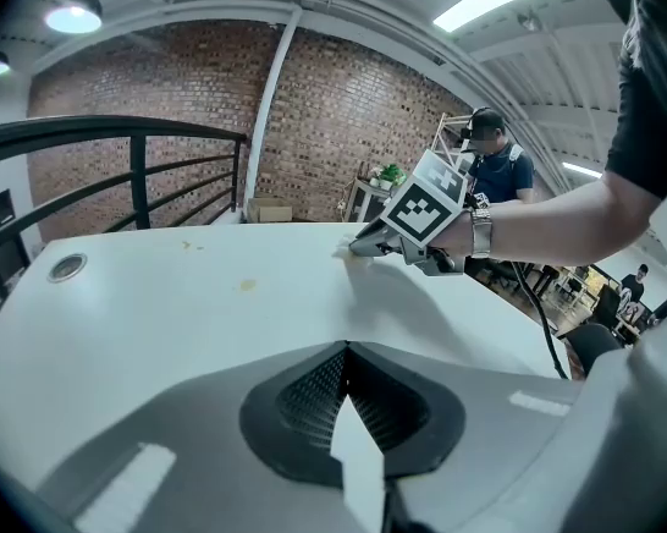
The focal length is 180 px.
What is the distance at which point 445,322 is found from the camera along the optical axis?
232 millimetres

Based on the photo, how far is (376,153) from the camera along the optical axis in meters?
2.028

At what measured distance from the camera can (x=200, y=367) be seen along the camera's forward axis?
0.120 metres

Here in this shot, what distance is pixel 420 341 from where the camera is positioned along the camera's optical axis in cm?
19.4

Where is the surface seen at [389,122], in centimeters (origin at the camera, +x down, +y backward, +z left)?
(-175.6, -182.6, -66.0)

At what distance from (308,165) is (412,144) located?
1386mm

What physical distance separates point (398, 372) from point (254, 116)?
2468mm

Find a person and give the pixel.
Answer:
[489,163]

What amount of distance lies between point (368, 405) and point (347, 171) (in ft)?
7.846

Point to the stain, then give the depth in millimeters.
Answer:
(246, 286), 206 millimeters

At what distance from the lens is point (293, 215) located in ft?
7.672

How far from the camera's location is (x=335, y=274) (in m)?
0.271

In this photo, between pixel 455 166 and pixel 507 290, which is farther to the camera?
pixel 507 290

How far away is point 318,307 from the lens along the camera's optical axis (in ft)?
0.688

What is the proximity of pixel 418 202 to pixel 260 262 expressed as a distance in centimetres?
21.4

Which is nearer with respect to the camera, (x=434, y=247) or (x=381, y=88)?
(x=434, y=247)

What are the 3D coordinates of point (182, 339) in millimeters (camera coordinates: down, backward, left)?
(64, -132, 130)

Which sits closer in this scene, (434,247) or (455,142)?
(434,247)

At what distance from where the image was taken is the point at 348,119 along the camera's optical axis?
1769mm
